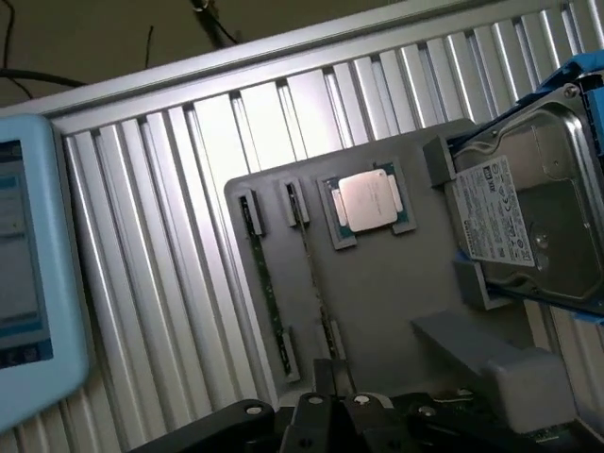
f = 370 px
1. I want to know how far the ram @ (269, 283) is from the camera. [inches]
11.4
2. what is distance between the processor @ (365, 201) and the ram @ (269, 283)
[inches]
3.8
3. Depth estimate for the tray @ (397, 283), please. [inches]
11.6
